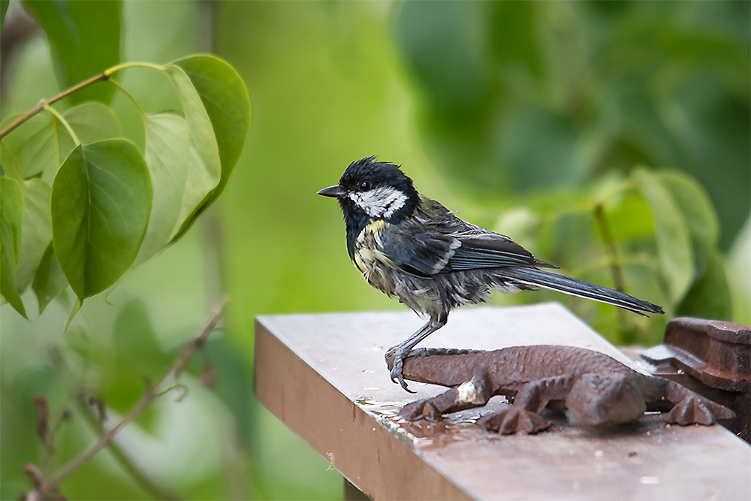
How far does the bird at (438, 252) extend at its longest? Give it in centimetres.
Roughly 13.8 cm.

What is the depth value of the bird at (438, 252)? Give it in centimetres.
Roughly 45.8 cm.

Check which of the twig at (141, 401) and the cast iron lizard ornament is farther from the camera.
The twig.

